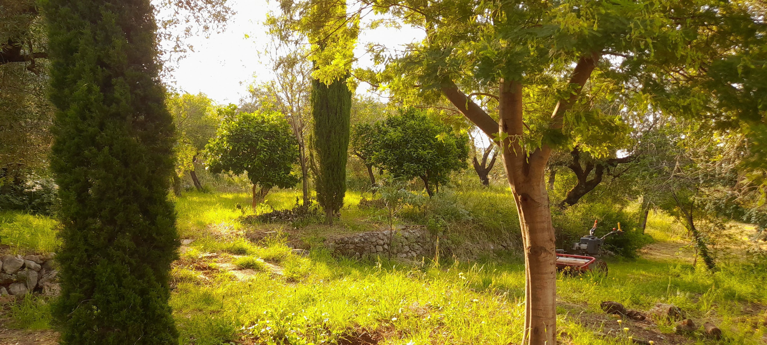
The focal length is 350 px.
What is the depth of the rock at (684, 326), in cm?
467.6
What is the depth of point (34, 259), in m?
4.926
